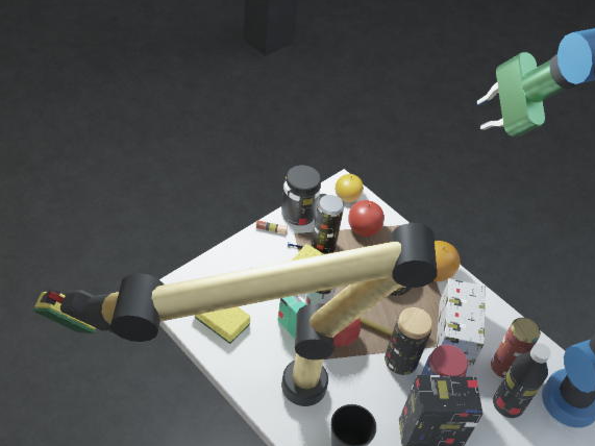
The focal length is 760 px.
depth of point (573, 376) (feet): 4
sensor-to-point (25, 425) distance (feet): 7
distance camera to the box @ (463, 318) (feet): 5
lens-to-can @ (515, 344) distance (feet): 4
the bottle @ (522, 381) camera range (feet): 4
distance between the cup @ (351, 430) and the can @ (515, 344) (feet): 1
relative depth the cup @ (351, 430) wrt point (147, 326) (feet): 1
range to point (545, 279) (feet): 9
